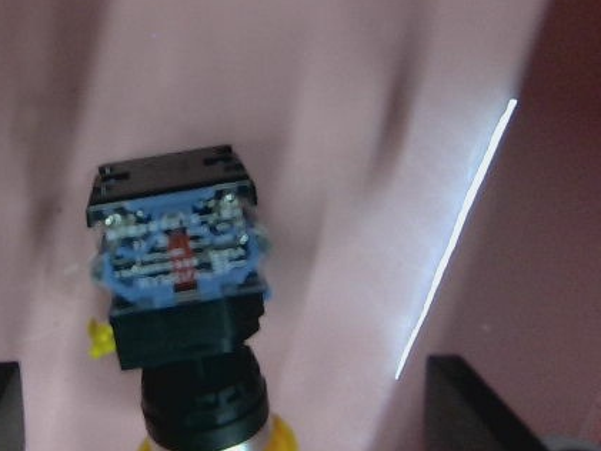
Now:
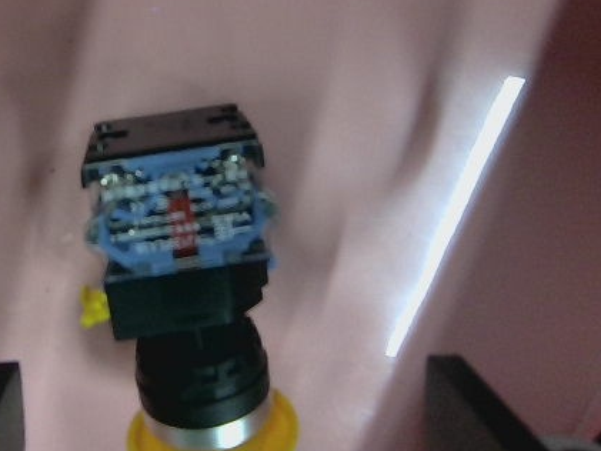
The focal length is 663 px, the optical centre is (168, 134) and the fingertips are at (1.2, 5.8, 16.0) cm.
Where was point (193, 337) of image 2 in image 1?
[194, 366]
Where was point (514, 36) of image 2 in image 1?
[491, 75]
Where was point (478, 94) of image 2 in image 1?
[460, 130]
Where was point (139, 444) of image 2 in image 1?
out of view
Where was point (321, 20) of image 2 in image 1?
[306, 64]
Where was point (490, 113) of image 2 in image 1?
[475, 148]
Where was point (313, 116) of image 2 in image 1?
[299, 151]
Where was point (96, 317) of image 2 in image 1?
[102, 349]
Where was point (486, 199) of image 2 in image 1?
[477, 224]
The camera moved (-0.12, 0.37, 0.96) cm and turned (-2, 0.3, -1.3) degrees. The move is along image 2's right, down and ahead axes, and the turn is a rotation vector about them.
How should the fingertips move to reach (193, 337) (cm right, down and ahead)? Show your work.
Match in image 1: (194, 366)
Lens distortion: small
Without the rotation = (194, 366) rotated by (2, -0.3, 1.3) degrees = (185, 341)
Parallax in x = 185 - 193 = -8 px, too small to triangulate
Depth by eye ≈ 13.1 cm
Right of the camera = (x - centre x) × depth / focal length = (193 - 168) × 13.1 / 663 = 0.5 cm
Down from the camera = (y - centre y) × depth / focal length = (337 - 134) × 13.1 / 663 = 4.0 cm
From the fingertips = (right, down, depth) - fingertips = (0.5, 4.0, 13.1) - (1.2, 5.8, 16.0) = (-0.7, -1.8, -2.9) cm
Between the fingers? no
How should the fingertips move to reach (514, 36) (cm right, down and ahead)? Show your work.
Match in image 1: (491, 75)
Lens distortion: small
Without the rotation = (491, 75) rotated by (2, -0.3, 1.3) degrees = (489, 59)
Parallax in x = 489 - 514 = -25 px
Pixels from centre = 489 - 168 = 321 px
Depth = (focal length × move right - pixels from centre × move ahead) / parallax = (663 × (-0.12) - 321 × 0.96) / (-25) = (-79.56 - 308.16) / (-25) = -387.72 / (-25) = 15.5 cm
Right of the camera = (x - centre x) × depth / focal length = (514 - 168) × 15.5 / 663 = 8.1 cm
Down from the camera = (y - centre y) × depth / focal length = (36 - 134) × 15.5 / 663 = -2.3 cm
From the fingertips = (right, down, depth) - fingertips = (8.1, -2.3, 15.5) - (1.2, 5.8, 16.0) = (6.9, -8.1, -0.5) cm
Between the fingers? no
